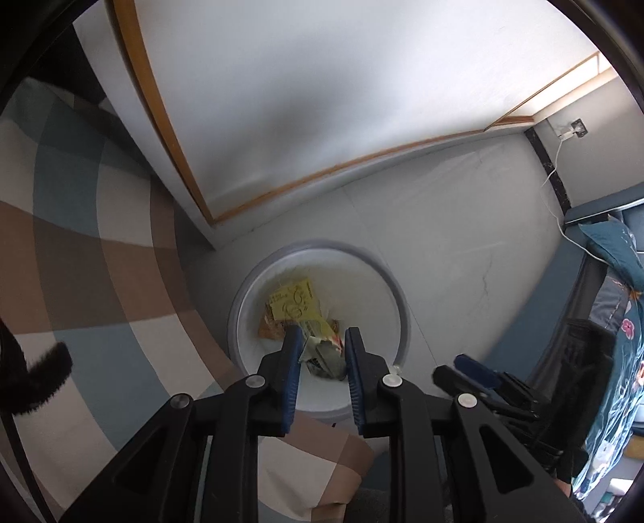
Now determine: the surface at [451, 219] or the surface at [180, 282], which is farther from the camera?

Given the surface at [451, 219] and the surface at [180, 282], the farther one from the lens is the surface at [451, 219].

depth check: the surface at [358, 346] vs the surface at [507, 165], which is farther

For the surface at [358, 346] versus the surface at [507, 165], the deeper object is the surface at [507, 165].

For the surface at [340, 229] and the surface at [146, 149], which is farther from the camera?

Comparing the surface at [340, 229] with the surface at [146, 149], the object at greater depth is the surface at [340, 229].

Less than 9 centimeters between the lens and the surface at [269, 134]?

No.

